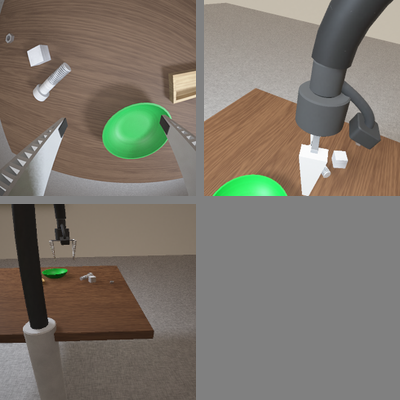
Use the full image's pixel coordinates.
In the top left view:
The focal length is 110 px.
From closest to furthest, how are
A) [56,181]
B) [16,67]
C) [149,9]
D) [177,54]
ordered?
[149,9] < [177,54] < [16,67] < [56,181]

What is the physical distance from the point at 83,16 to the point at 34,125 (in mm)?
271

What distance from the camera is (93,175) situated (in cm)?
31.8

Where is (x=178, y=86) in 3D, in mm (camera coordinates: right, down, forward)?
(164, -23, 187)

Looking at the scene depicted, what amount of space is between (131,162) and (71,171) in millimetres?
205

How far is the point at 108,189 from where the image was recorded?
154.5 cm

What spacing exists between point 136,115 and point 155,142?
0.084 m

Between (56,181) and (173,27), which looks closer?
(173,27)

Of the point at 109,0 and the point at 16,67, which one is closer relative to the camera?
the point at 109,0

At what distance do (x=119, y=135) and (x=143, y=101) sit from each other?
9.2cm

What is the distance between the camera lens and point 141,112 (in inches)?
8.39

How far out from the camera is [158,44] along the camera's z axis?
0.166m

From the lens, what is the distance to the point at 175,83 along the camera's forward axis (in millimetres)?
171

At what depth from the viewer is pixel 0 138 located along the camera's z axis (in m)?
1.319

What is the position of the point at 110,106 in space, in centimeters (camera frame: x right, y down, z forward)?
(2.5, 1.6, 21.8)

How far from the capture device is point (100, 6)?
5.90 inches

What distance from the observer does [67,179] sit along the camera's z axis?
1485 millimetres
